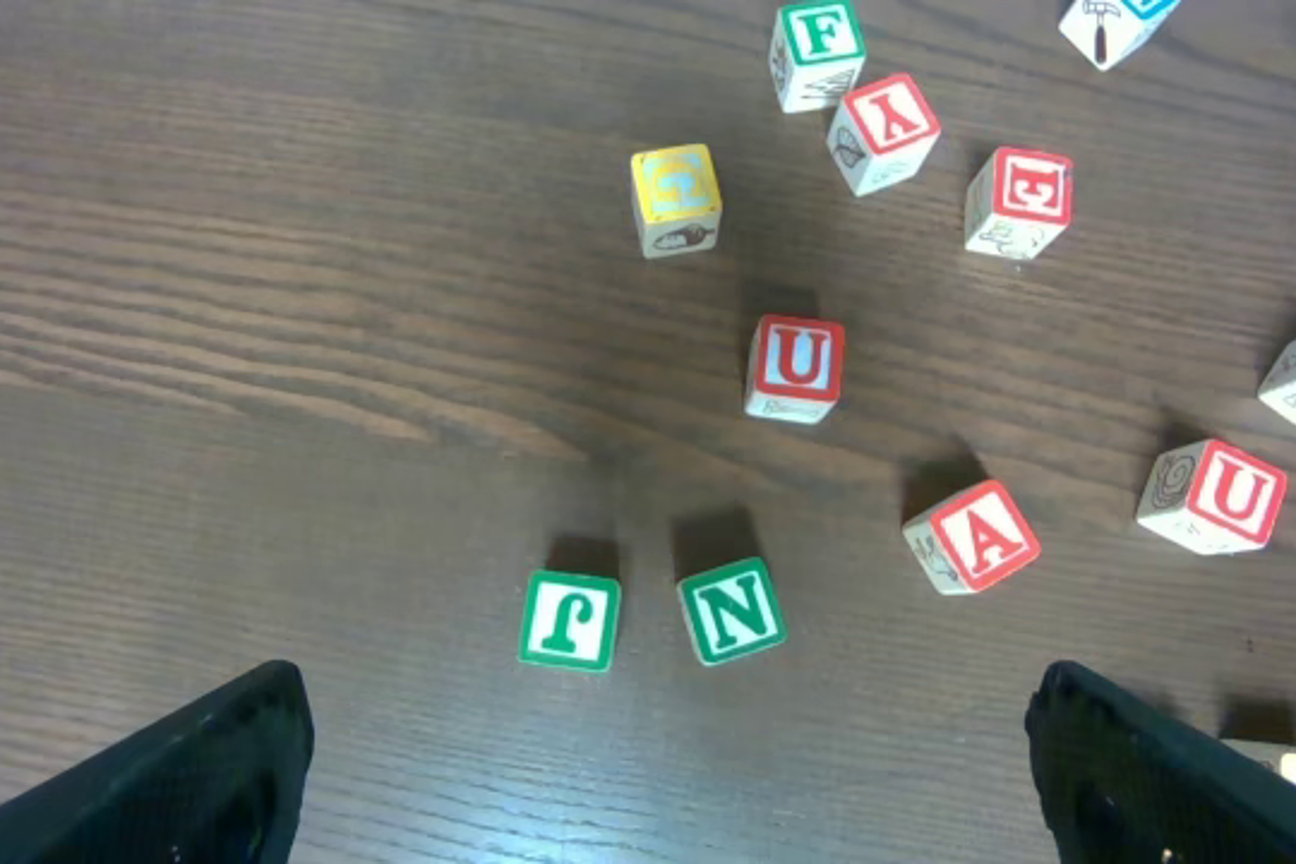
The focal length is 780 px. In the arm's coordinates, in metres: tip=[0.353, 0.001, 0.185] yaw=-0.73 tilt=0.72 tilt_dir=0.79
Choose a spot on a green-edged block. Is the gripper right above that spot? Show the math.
Green-edged block: at (730, 603)
Spot straight below the gripper: (636, 667)
Offset right in the image ≈ 0.030 m
Offset up in the image ≈ 0.022 m
Image right, in the arm's axes = (cos(yaw), sin(yaw)) = (cos(-0.73), sin(-0.73)) = (0.745, -0.667)
Image up, in the arm's axes = (-sin(yaw), cos(yaw)) = (0.667, 0.745)
Move = offset right · image right + offset up · image up = 0.030 · (0.745, -0.667) + 0.022 · (0.667, 0.745) = (0.037, -0.004) m
Goal = tip + move = (0.353, 0.001) + (0.037, -0.004) = (0.390, -0.003) m
Length of the move = √(0.037² + (-0.004)²) = 0.037 m
Lined up (within 0.02 m)? 0.037 ≥ 0.02, so no
